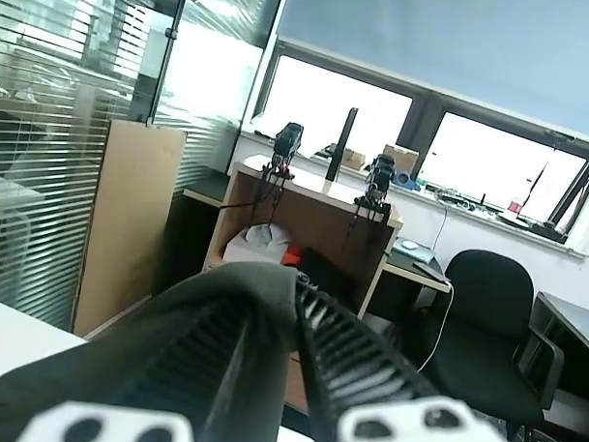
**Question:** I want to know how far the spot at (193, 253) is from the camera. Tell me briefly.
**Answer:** In camera coordinates, the spot at (193, 253) has a depth of 2.33 m.

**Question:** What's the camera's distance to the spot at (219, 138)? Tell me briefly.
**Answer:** The z-distance from the camera to the spot at (219, 138) is 2.23 m.

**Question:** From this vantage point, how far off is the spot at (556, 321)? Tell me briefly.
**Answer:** The depth of the spot at (556, 321) is 2.17 m.

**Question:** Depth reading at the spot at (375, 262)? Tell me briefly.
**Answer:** The camera sees the spot at (375, 262) at a depth of 1.71 m.

